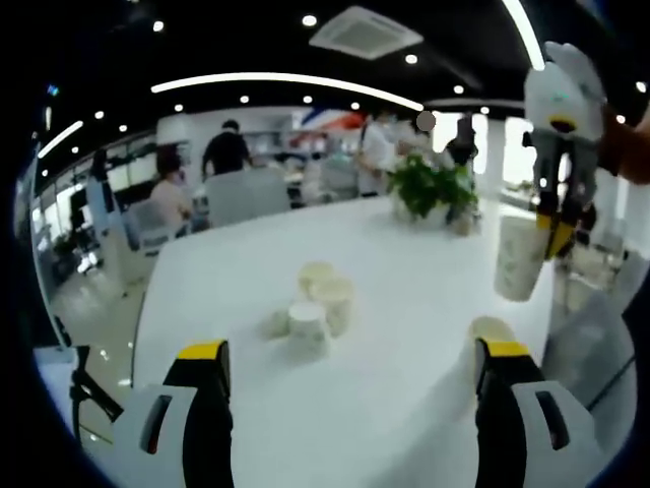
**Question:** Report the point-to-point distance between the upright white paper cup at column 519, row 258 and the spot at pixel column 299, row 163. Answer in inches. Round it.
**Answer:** About 212 inches

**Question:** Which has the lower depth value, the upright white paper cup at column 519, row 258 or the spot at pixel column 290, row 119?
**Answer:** The upright white paper cup at column 519, row 258

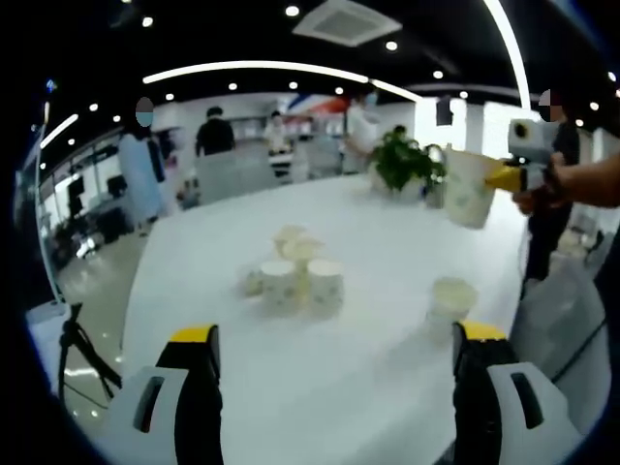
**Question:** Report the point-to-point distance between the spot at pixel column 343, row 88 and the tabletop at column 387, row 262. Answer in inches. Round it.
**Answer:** About 250 inches

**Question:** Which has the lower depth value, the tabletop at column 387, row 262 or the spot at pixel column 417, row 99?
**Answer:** The tabletop at column 387, row 262

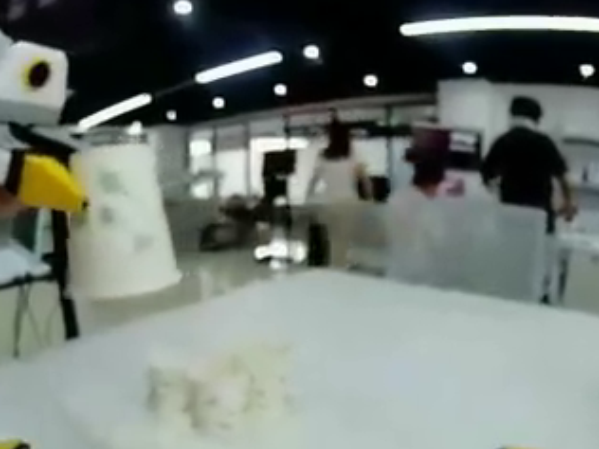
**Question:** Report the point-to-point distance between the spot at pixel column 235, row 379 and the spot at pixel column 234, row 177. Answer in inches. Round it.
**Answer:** About 209 inches

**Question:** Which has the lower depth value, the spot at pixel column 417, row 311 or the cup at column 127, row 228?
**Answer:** The cup at column 127, row 228

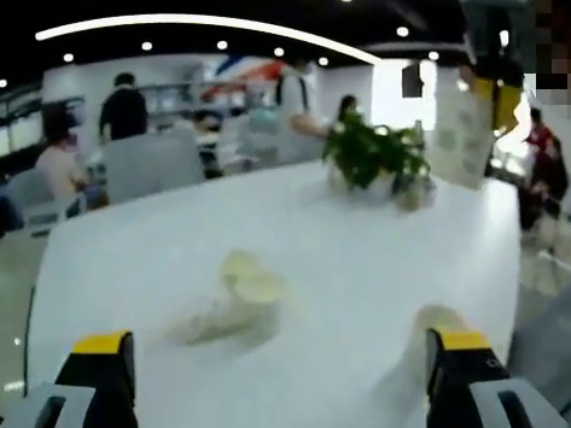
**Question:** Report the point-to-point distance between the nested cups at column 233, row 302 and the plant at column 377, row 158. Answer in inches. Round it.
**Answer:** About 26 inches

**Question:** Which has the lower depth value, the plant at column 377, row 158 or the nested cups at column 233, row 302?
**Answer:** The nested cups

